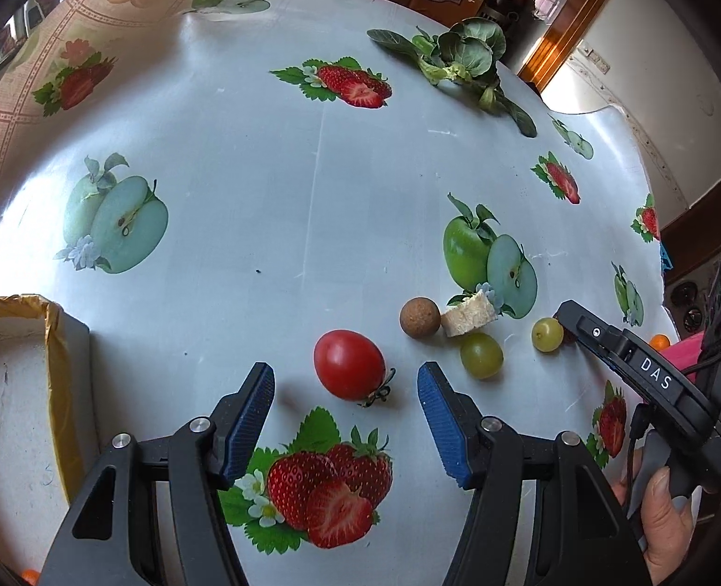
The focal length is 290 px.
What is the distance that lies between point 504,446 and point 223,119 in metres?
0.22

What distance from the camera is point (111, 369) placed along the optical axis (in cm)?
10.2

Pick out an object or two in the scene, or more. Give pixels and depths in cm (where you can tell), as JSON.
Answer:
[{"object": "pale cube", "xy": [468, 316], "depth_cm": 13.9}, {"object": "leafy greens", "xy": [458, 61]}, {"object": "red tomato", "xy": [349, 365], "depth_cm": 11.5}, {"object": "table", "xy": [275, 182], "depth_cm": 15.1}, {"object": "yellow-green grape", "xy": [547, 333], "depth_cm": 16.6}]

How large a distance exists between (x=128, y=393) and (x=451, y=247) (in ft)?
0.66

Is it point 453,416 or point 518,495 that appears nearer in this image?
point 518,495

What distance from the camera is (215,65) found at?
0.15 meters

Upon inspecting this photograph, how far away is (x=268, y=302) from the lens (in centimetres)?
13.7

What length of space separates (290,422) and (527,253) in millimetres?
205

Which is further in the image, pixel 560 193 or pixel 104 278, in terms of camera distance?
pixel 560 193

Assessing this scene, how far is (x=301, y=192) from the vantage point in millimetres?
154

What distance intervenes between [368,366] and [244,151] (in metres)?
0.14

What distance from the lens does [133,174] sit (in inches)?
4.96

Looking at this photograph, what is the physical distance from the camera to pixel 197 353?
0.12m

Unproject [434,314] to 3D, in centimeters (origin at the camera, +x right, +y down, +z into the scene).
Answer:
(3.7, 1.0, 14.0)

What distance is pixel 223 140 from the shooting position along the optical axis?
14.5cm

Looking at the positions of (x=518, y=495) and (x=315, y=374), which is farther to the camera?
(x=315, y=374)

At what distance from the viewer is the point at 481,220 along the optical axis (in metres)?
0.19

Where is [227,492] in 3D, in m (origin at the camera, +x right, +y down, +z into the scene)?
(-0.060, 0.093, 0.100)
